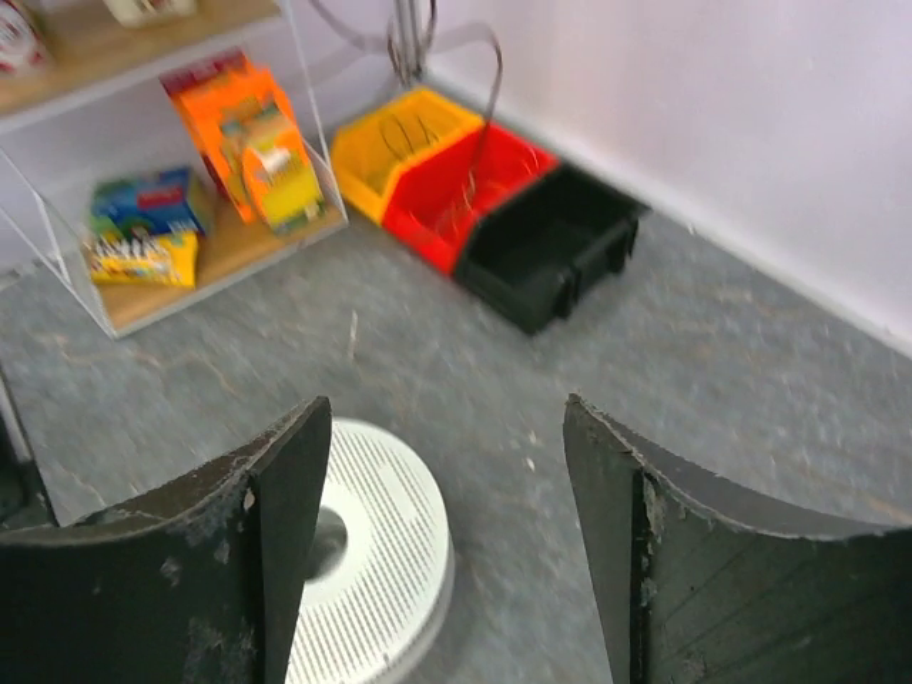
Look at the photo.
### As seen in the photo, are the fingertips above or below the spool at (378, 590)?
above

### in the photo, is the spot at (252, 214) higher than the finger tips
yes

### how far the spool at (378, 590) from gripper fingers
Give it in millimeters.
approx. 273 mm

